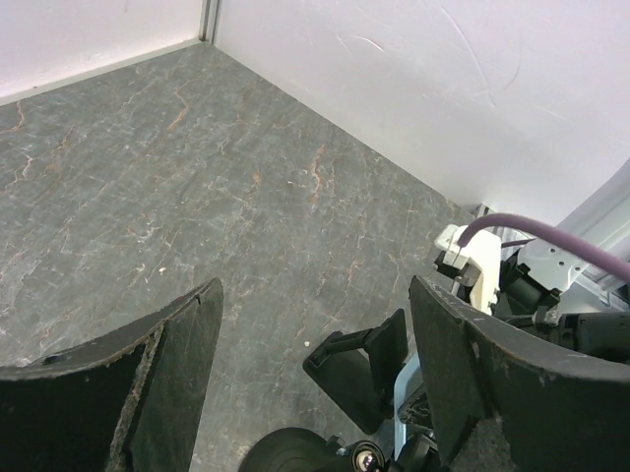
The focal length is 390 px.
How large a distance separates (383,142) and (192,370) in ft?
2.566

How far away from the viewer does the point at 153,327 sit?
95mm

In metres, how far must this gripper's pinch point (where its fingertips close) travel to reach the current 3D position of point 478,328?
0.070

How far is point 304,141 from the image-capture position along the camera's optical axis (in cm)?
74.9

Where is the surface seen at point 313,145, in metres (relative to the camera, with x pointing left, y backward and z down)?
(0.014, -0.749, -0.179)

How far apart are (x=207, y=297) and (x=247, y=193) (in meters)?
0.497

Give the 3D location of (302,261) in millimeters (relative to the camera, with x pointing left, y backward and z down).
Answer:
(26, -566, 35)

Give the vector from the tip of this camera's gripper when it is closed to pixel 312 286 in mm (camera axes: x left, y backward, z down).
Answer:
(10, -394, 51)

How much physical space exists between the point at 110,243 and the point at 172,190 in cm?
12.3

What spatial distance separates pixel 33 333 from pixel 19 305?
0.124 ft

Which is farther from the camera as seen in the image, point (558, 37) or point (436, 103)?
point (436, 103)

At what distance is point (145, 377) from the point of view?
0.273 ft

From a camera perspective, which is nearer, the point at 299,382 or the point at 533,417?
the point at 533,417

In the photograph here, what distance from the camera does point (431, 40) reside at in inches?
27.11

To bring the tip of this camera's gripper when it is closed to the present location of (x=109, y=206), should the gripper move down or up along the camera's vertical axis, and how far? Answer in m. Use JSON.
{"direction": "up", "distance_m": 0.059}

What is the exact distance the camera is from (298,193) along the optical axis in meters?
0.653

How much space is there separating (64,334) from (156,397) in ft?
1.273

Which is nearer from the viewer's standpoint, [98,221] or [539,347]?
[539,347]

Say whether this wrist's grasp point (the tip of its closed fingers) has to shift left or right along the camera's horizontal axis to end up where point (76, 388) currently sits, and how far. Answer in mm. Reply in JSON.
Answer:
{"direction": "left", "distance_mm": 37}

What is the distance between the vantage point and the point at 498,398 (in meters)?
0.075

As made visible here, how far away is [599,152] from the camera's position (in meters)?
0.663

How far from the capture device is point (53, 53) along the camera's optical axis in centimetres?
60.8

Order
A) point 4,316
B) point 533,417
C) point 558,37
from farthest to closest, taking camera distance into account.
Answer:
point 558,37 → point 4,316 → point 533,417

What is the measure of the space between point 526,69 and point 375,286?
0.451 metres

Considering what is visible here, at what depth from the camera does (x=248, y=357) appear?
450mm

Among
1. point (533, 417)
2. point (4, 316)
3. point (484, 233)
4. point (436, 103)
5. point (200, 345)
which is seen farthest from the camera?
point (436, 103)

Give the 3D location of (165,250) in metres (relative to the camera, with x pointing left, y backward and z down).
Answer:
(0.200, -0.498, 0.017)
